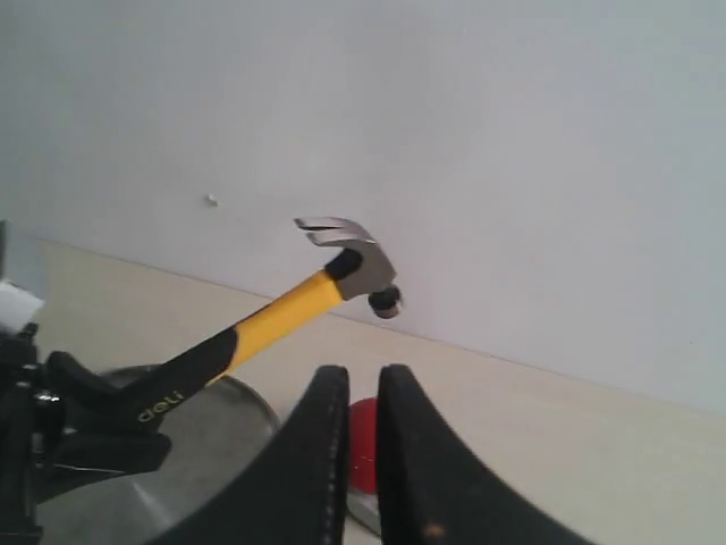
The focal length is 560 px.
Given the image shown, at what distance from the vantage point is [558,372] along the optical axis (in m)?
0.64

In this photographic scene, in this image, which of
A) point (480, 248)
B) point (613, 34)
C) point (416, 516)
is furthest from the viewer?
point (480, 248)

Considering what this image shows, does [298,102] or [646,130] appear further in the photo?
[298,102]

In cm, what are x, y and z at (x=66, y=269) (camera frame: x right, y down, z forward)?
(-41.1, 3.0, 78.7)

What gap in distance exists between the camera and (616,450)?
545 millimetres

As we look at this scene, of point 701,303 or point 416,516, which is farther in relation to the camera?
point 701,303

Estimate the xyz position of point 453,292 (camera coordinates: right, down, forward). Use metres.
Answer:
(0.105, 0.050, 0.636)

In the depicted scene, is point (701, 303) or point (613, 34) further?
point (701, 303)

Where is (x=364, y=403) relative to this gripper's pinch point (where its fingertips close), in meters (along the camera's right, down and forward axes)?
(0.002, 0.110, 0.397)

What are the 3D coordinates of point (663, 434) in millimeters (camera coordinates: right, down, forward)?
(303, 186, 566)

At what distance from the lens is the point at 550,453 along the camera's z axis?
53.7 centimetres

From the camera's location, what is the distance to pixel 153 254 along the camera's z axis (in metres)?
0.78

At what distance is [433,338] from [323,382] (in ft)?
1.92

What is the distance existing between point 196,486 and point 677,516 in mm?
410

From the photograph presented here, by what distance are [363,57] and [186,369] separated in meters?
0.35

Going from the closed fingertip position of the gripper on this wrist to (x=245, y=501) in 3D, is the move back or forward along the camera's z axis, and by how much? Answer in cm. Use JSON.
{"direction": "back", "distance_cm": 5.1}

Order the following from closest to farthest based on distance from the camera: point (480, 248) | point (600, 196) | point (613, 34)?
1. point (613, 34)
2. point (600, 196)
3. point (480, 248)

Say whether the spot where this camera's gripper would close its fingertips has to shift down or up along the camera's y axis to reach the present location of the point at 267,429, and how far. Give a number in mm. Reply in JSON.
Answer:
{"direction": "down", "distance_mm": 137}

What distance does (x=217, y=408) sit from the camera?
0.55m

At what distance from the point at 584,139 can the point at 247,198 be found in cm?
37.9

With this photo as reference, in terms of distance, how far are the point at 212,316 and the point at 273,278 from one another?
0.09m

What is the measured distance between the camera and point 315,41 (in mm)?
549

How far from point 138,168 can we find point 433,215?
383mm

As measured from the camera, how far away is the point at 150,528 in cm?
43.9

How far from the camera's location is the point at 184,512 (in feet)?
1.49

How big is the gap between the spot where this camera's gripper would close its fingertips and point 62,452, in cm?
23.0

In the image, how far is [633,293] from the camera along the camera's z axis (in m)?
0.56
